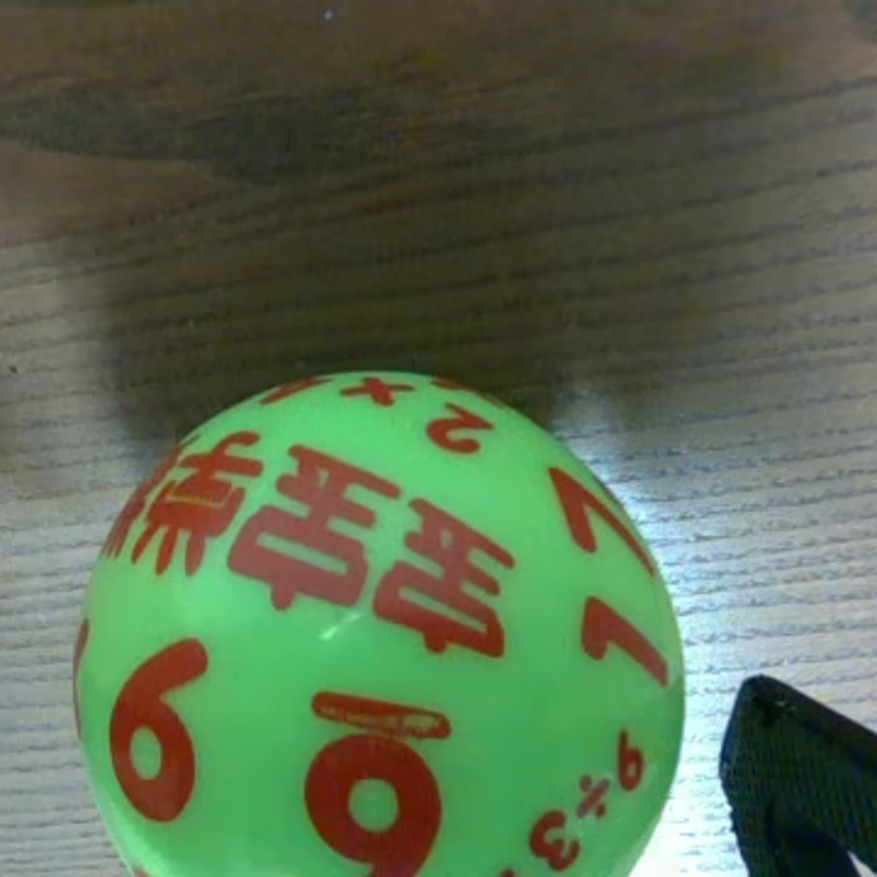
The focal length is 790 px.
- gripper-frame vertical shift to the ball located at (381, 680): Up: 1.1 inches.
